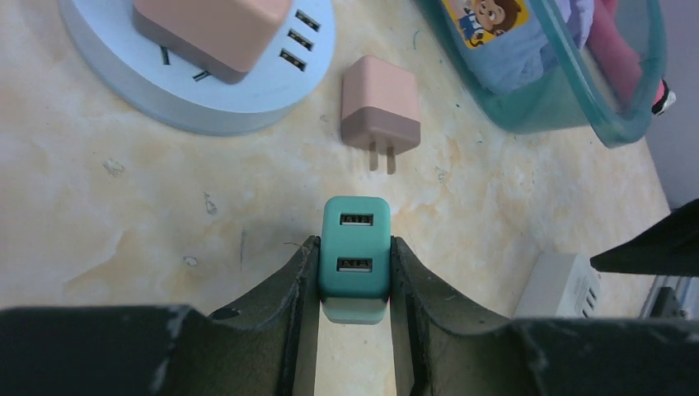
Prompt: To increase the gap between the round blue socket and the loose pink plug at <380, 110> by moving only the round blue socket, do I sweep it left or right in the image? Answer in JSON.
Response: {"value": "left"}

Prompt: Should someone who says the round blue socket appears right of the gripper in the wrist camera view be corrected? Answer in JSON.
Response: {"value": "yes"}

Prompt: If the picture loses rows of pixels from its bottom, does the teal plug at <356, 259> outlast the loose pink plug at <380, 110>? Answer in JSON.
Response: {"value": "no"}

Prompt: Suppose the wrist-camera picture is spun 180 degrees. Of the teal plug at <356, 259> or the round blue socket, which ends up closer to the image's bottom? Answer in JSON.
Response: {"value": "the round blue socket"}

